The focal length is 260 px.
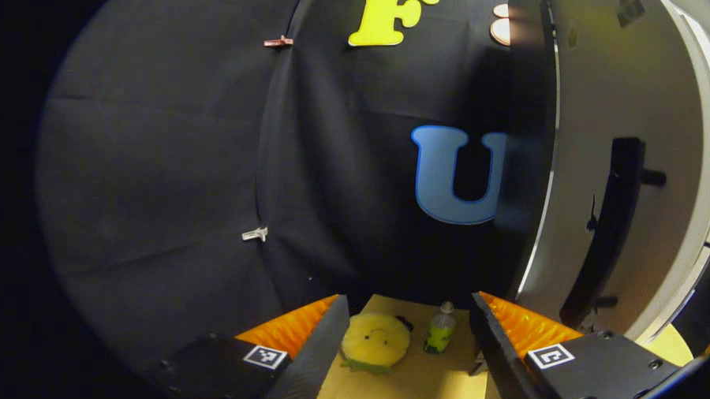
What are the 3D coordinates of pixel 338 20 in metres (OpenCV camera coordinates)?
(-0.100, -0.719, 0.695)

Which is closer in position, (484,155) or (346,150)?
(484,155)

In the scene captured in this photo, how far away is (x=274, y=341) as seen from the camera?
97mm

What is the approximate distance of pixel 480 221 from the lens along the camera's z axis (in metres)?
0.62

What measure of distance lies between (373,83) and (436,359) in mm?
887

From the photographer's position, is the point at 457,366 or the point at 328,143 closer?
the point at 457,366

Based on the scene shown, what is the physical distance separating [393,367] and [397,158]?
2.076 feet

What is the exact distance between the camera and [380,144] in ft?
2.33

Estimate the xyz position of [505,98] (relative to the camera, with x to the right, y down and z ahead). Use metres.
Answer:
(0.405, -0.317, 0.550)

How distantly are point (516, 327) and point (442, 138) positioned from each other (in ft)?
2.07

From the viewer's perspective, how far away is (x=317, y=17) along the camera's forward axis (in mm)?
717

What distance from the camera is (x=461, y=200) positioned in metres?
0.64

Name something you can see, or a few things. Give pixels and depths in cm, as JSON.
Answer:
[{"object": "yellow round plush toy", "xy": [375, 341], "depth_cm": 46.3}, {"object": "small green bottle", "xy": [441, 328], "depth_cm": 46.3}]

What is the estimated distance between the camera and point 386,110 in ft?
2.26

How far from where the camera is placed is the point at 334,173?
778mm

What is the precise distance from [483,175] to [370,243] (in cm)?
40.9

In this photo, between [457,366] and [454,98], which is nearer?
[457,366]

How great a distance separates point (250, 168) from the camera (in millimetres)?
725
